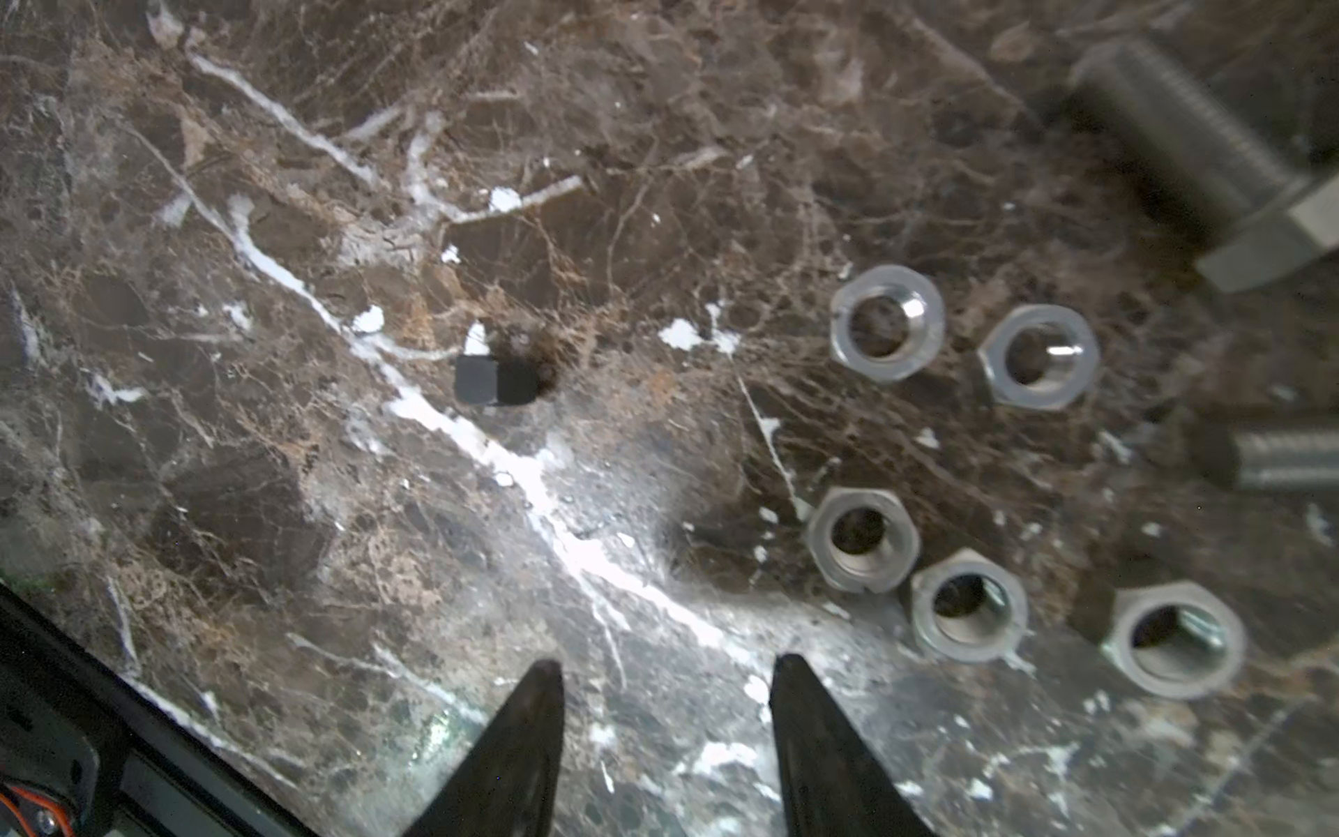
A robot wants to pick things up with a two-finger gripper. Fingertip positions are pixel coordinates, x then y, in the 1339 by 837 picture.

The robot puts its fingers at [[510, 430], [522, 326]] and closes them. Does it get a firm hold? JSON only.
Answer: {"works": true}

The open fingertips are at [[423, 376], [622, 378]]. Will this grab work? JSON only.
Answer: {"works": true}

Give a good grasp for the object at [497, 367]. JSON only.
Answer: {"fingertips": [[517, 312], [517, 441]]}

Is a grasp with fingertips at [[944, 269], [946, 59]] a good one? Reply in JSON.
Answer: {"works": false, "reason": "misses"}

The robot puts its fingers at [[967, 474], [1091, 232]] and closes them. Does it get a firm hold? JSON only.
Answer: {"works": true}

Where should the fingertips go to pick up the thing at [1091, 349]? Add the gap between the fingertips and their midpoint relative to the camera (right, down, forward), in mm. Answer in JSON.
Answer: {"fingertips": [[1015, 456], [1027, 255]], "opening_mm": 43, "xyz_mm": [82, -12, 109]}

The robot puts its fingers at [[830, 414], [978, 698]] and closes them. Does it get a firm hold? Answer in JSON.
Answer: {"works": true}

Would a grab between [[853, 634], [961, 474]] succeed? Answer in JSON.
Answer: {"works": true}

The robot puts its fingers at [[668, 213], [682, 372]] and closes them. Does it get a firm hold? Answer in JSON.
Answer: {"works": false, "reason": "misses"}

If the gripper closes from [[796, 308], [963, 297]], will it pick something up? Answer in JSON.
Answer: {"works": true}

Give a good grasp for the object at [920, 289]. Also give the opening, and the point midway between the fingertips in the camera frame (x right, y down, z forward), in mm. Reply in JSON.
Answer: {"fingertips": [[849, 227], [903, 424]], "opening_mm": 47, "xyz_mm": [51, -20, 115]}

